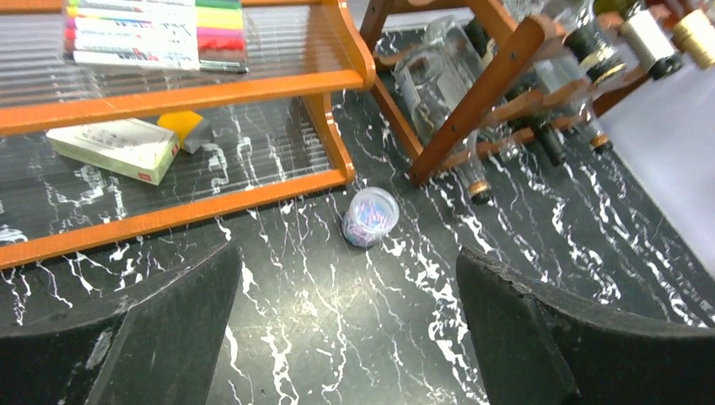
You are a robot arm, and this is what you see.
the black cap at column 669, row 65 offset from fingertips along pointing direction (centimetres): 25.9
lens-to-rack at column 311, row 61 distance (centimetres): 37.3
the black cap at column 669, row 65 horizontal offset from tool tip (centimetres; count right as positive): 32.3
